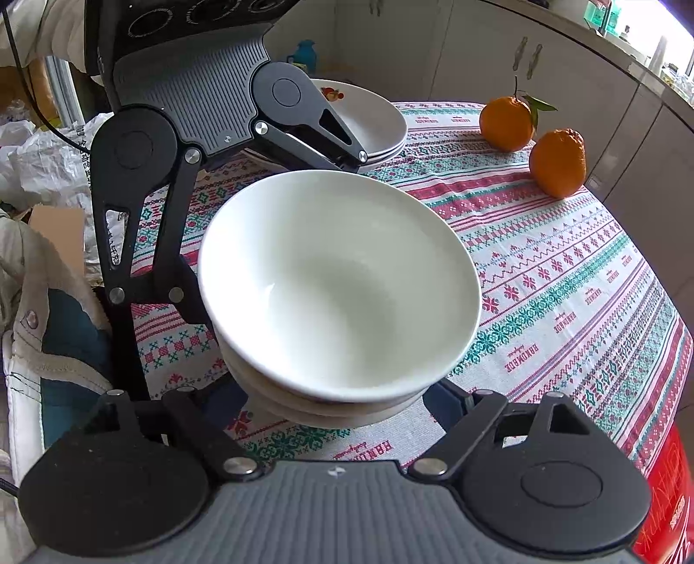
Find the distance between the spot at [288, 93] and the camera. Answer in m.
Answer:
approx. 0.152 metres
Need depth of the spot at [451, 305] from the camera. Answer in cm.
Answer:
approx. 12.2 centimetres
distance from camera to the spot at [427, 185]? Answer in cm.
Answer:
approx. 30.8 centimetres
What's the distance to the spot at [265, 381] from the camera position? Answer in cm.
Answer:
approx. 9.4 centimetres
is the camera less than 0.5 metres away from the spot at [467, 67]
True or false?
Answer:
false
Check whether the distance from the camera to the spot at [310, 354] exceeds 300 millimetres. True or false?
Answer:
false
